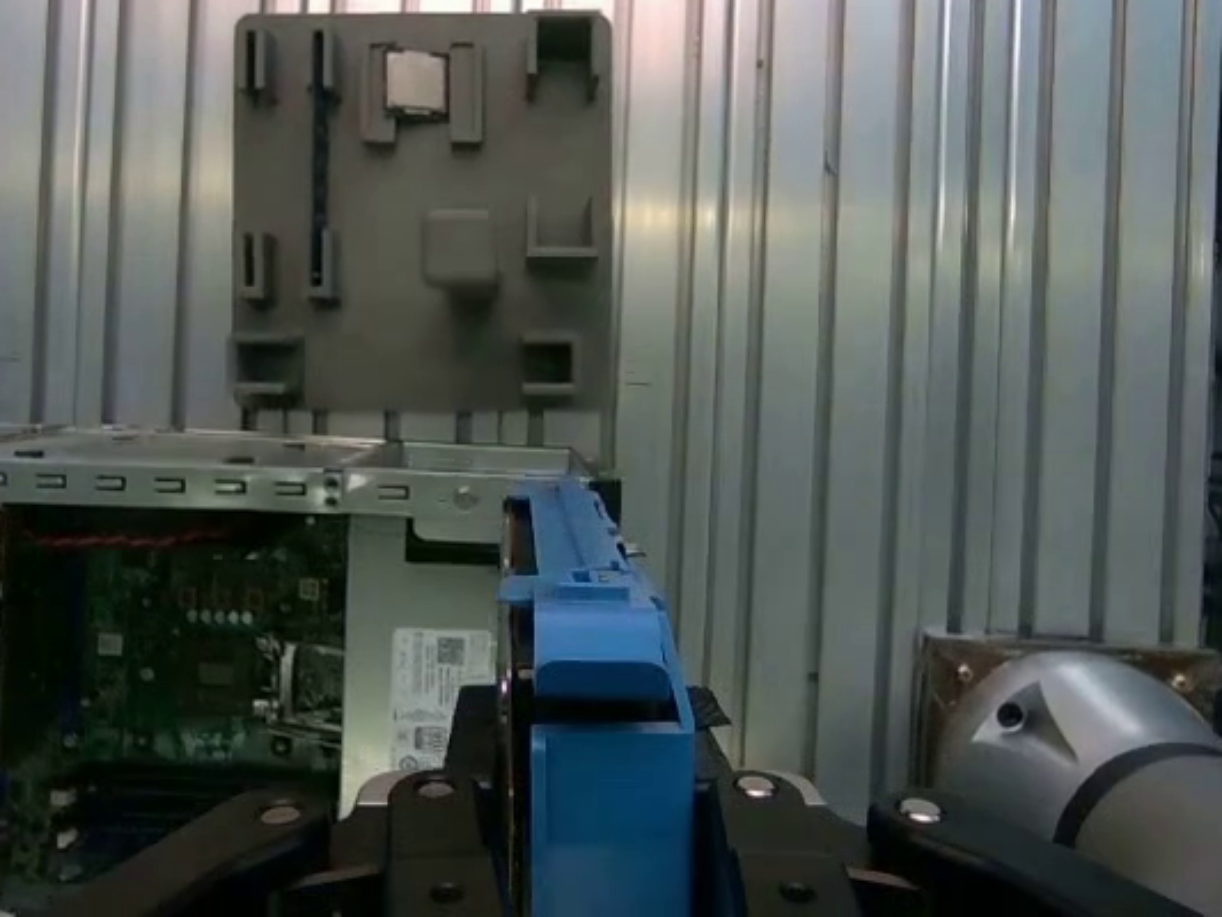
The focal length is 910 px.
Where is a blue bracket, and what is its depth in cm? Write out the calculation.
Position in the image: (613, 716)
Opposite edges: (535, 708), (685, 692)
Apparent size = √((685 − 535)² + (708 − 692)²) = 151 px
True size ≈ 2.1 cm
Distance from the camera = focal length × true size / apparent size = 910 × 2.1 / 151 = 12.7 cm
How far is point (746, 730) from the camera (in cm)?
50.4
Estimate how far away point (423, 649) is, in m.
0.35
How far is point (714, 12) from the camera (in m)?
0.51
